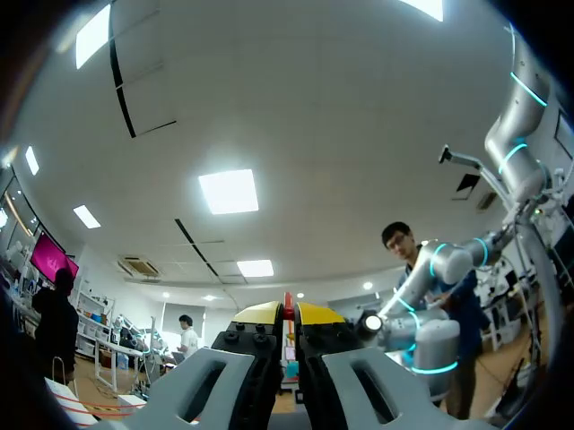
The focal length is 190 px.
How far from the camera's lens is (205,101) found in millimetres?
1223

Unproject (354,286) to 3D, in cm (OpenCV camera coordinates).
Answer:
(154.7, 158.2, 427.1)

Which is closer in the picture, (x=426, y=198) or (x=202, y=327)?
(x=426, y=198)

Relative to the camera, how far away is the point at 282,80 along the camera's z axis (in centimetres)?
116.9

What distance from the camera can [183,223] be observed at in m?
2.295

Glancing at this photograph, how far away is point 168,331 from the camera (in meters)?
4.289

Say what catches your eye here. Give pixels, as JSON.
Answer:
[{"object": "red strand", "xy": [287, 302]}]

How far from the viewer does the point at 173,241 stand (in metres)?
2.564

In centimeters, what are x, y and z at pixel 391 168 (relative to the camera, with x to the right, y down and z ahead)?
(112.9, -59.4, 187.3)

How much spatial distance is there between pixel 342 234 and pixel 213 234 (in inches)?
73.34

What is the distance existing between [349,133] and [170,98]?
5.364 feet

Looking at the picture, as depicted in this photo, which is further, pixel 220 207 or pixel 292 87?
pixel 220 207

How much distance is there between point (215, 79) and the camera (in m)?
1.090

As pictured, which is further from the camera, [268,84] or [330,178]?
[330,178]

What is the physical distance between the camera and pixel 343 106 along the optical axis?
135.1cm

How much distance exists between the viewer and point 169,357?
298.1 centimetres

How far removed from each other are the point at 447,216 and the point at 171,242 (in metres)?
4.829

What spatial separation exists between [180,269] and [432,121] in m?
4.582
